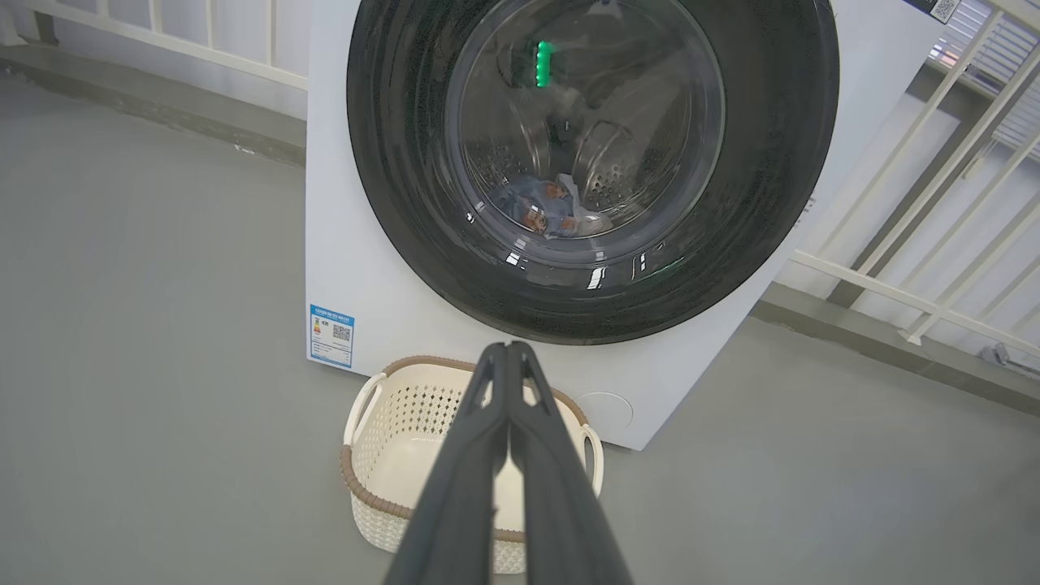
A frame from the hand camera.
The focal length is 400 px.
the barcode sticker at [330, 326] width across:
6.5 cm
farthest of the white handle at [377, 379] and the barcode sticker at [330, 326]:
the barcode sticker
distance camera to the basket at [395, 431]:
55.9 cm
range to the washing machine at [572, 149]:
48.6 cm
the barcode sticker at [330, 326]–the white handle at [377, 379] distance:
15.6 cm
